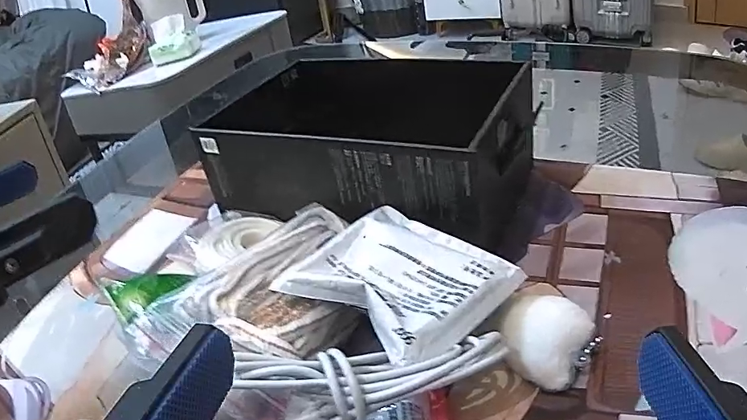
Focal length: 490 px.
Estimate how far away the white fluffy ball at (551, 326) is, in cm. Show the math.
Real span ≈ 3.6 cm
Edges: (516, 372), (571, 301)
Apparent span = √((571 − 516)² + (372 − 301)²) = 90 px
Distance = focal length × real span ÷ apparent span = 490 × 3.6 ÷ 90 = 19.6 cm
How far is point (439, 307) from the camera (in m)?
0.18
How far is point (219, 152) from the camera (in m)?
0.27
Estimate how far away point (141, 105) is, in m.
1.08
